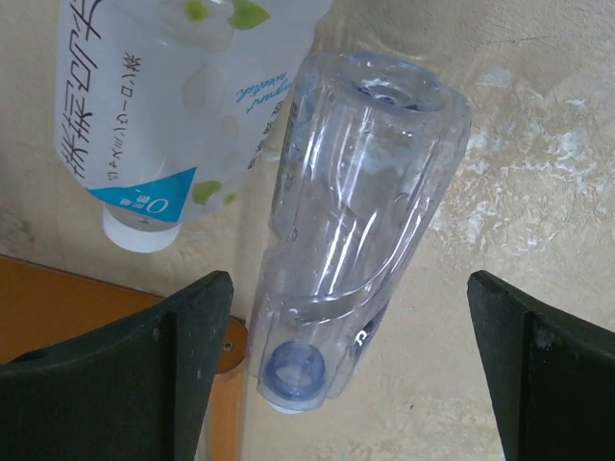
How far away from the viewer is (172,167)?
12.6cm

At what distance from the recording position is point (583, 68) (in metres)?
0.13

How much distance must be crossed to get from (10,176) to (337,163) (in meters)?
0.18

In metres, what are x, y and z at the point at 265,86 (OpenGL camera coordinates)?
(-0.011, 0.039, -0.116)

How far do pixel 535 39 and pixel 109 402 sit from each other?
0.16 m

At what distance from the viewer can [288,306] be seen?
186 mm

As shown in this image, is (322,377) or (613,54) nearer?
(613,54)

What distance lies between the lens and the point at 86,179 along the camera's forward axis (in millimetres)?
135

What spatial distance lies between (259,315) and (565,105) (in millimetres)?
164

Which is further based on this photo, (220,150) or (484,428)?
(484,428)

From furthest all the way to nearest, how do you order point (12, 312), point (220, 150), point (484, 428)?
1. point (484, 428)
2. point (12, 312)
3. point (220, 150)

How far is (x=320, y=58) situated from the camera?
0.434 feet

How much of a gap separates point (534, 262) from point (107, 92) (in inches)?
7.02

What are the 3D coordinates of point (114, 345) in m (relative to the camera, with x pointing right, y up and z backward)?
(-0.038, -0.023, -0.087)

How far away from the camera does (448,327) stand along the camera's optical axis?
0.718 ft

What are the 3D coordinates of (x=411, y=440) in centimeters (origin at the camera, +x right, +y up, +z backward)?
(7.7, -15.5, -29.6)

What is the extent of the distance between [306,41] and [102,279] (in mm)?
208

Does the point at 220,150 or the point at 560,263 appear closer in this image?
the point at 220,150

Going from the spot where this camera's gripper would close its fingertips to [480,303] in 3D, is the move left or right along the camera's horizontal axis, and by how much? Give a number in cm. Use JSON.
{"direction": "right", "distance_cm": 4.2}

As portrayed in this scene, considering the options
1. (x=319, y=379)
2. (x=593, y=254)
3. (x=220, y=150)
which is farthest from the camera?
(x=319, y=379)

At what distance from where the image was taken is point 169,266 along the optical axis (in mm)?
240

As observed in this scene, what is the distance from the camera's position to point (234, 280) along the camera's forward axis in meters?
0.23

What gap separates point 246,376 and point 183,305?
178 mm

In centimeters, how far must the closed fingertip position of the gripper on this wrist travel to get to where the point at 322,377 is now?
8.1

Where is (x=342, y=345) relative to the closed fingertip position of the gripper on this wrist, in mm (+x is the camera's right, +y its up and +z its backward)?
(2, -36, -46)

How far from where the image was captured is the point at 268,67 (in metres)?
0.11

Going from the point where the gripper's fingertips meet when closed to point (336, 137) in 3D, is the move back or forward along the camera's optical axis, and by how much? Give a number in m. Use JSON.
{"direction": "back", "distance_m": 0.020}
